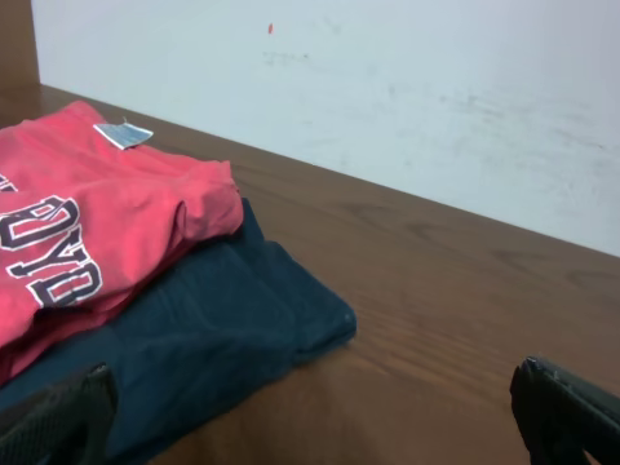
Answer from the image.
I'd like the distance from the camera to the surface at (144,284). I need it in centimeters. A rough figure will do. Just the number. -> 27
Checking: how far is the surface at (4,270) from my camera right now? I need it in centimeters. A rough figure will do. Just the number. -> 19
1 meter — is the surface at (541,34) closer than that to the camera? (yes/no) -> Yes.
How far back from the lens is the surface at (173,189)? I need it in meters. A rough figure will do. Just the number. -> 0.27
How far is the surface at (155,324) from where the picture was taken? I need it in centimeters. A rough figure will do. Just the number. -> 25
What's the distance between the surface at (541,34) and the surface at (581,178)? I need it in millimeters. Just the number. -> 202
